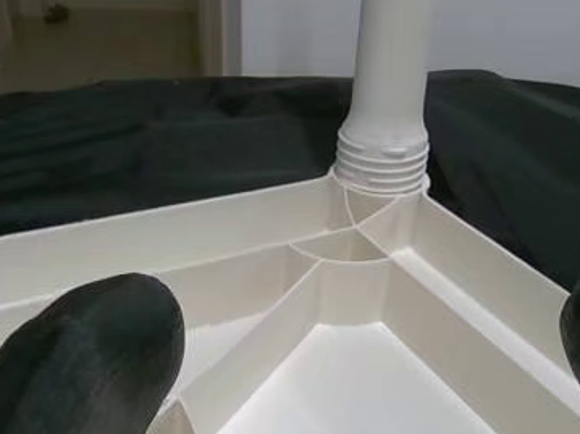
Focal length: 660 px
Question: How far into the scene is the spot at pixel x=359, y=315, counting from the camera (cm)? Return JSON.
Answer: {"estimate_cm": 31.4}

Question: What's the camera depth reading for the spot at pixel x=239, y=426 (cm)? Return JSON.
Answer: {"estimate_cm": 25.8}

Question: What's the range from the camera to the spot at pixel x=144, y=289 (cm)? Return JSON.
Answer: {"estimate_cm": 9.4}

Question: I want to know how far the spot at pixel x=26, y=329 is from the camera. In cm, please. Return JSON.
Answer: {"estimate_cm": 7.5}

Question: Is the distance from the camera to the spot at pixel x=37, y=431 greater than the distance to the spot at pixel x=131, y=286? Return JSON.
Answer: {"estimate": false}

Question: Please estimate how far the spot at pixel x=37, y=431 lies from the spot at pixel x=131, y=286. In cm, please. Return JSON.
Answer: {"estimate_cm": 3.1}

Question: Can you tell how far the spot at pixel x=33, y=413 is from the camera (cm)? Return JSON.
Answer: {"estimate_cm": 6.4}

